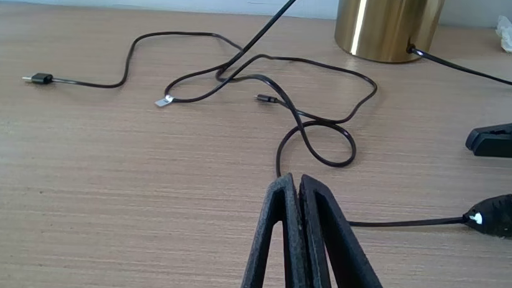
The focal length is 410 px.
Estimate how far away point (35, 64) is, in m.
0.458
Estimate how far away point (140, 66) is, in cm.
46.0
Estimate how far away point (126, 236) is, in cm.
29.9
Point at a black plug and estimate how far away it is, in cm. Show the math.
Position in the image: (498, 216)
Edges: (494, 197), (500, 236)
Span in the image = √((500 − 494)² + (236 − 197)²) = 39 px
True span ≈ 3.1 cm
Distance = focal length × true span ÷ span in the image = 410 × 3.1 ÷ 39 = 32.6 cm
